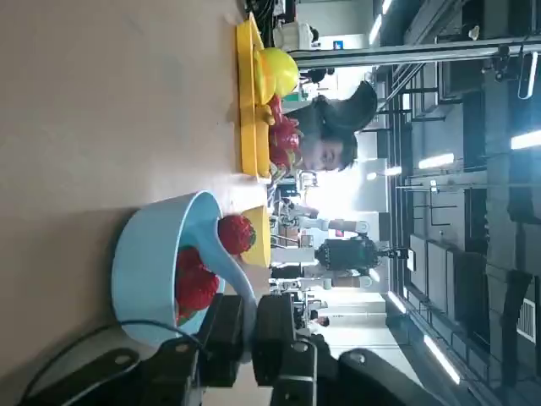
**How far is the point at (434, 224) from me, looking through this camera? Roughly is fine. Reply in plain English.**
6.87 m.

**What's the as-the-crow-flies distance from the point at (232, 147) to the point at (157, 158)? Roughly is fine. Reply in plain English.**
About 0.30 m.

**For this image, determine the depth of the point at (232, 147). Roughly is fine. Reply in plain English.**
Maybe 0.56 m.

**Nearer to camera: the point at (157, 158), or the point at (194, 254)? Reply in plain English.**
That's the point at (194, 254).

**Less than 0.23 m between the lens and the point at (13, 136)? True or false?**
true

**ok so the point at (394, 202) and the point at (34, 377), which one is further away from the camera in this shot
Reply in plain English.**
Farther: the point at (394, 202)

